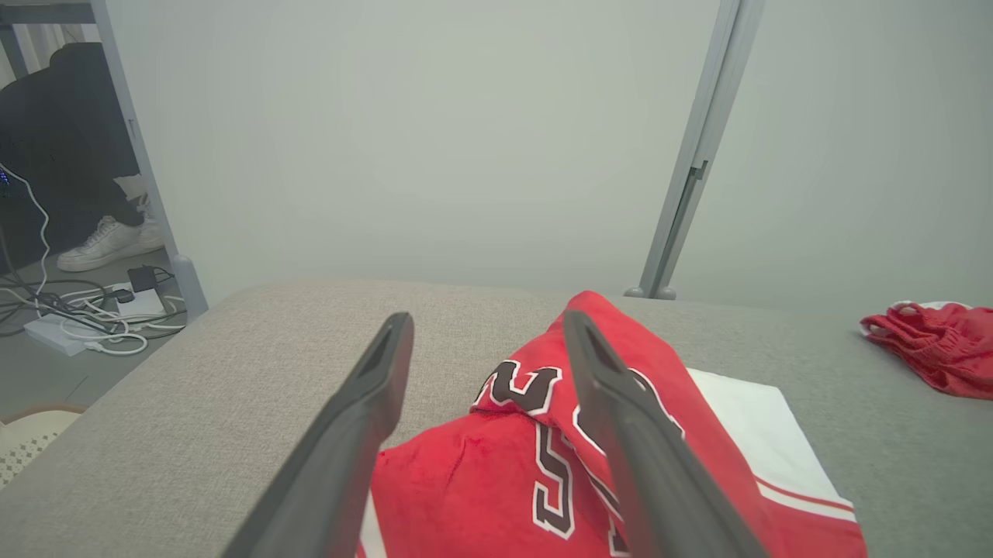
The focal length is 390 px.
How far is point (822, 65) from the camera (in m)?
0.586
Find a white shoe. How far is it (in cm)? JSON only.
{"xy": [119, 241], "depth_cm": 122.4}
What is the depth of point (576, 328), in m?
0.094
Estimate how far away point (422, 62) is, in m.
0.594
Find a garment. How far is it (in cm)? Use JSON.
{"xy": [494, 487], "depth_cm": 17.6}
